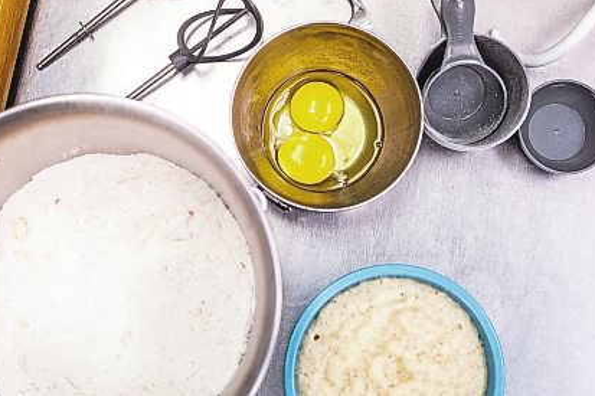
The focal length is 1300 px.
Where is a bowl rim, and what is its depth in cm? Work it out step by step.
Position in the image: (399, 272)
Endpoints: (301, 316), (491, 324)
Apparent span = sqrt((491 - 301)**2 + (324 - 316)**2) = 190 px
Real span ~ 14.1 cm
Distance from the camera = focal length * real span / apparent span = 1300 * 14.1 / 190 = 96.5 cm
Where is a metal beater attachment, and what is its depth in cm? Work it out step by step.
Position in the image: (202, 46)
Endpoints: (127, 97), (254, 5)
Apparent span = sqrt((254 - 127)**2 + (97 - 5)**2) = 157 px
Real span ~ 12.2 cm
Distance from the camera = focal length * real span / apparent span = 1300 * 12.2 / 157 = 101.0 cm
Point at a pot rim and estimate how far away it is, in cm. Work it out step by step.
Position in the image: (306, 206)
Endpoints: (301, 209), (350, 23)
Apparent span = sqrt((350 - 301)**2 + (209 - 23)**2) = 192 px
Real span ~ 14.2 cm
Distance from the camera = focal length * real span / apparent span = 1300 * 14.2 / 192 = 96.1 cm
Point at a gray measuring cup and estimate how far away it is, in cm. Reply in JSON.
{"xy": [463, 77], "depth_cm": 100.3}
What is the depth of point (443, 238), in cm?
102.3
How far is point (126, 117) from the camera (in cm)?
89.6
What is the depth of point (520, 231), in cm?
102.7
